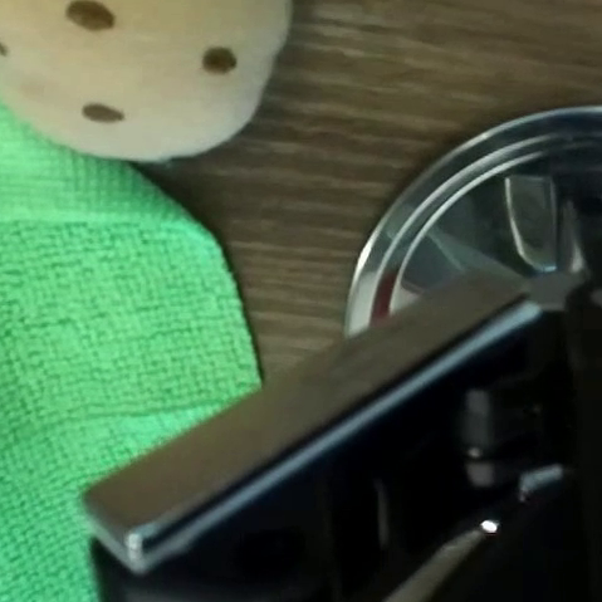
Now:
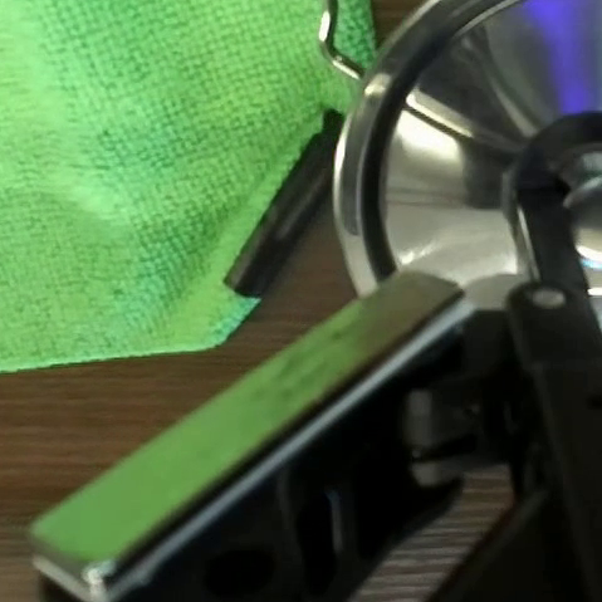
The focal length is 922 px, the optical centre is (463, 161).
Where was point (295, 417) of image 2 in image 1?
on the gripper
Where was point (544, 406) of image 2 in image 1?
on the gripper
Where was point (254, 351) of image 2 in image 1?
out of view
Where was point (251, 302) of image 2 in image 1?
out of view
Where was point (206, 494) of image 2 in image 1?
on the gripper
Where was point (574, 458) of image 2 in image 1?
on the gripper
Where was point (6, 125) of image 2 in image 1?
out of view
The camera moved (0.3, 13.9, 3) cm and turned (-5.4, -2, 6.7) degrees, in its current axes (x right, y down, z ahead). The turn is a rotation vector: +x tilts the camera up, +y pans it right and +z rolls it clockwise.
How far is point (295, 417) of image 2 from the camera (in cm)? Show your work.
Same point in image 1: it moves with the camera, so can't triangulate
Depth by eye ≈ 9.9 cm
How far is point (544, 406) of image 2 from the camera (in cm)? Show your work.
Same point in image 1: it moves with the camera, so can't triangulate
Depth by eye ≈ 10.4 cm
